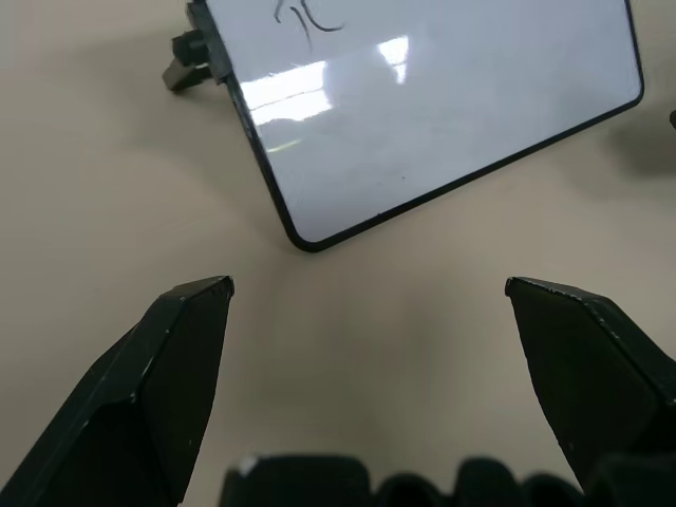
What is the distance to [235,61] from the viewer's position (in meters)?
0.181

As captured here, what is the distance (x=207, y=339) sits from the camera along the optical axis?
0.083 m

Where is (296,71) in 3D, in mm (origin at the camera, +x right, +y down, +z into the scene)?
(-19, -85, 192)

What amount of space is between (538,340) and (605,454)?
2.6 centimetres

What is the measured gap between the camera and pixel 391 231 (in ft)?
0.734

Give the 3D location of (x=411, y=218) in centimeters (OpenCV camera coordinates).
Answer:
(4.0, -2.0, 22.9)

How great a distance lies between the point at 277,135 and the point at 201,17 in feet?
0.184

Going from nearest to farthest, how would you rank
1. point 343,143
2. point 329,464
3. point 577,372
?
point 329,464, point 577,372, point 343,143

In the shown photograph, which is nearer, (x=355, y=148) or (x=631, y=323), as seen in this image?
(x=631, y=323)

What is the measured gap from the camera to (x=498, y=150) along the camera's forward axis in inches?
9.59

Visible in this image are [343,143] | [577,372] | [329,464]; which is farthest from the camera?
[343,143]

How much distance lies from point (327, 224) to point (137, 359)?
0.148 metres

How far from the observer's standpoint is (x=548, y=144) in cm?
26.1

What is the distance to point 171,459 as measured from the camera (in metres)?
0.066

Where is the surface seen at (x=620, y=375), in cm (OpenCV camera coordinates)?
(4.4, 1.9, 6.4)

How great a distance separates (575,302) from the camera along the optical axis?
76 millimetres

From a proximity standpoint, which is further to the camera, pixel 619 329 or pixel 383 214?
pixel 383 214

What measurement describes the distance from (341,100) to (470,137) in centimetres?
8.0

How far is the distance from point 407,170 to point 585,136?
5.78 inches

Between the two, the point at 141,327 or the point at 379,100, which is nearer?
the point at 141,327

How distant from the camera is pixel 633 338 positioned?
0.217ft

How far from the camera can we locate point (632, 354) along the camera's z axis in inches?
2.50

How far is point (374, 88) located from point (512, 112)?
94mm
